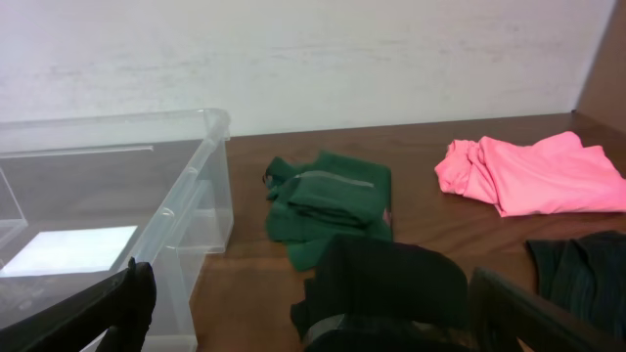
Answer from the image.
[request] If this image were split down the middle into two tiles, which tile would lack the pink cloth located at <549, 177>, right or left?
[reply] left
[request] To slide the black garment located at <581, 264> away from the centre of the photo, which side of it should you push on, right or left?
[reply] left
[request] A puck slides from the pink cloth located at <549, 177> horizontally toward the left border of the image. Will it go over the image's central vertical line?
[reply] yes
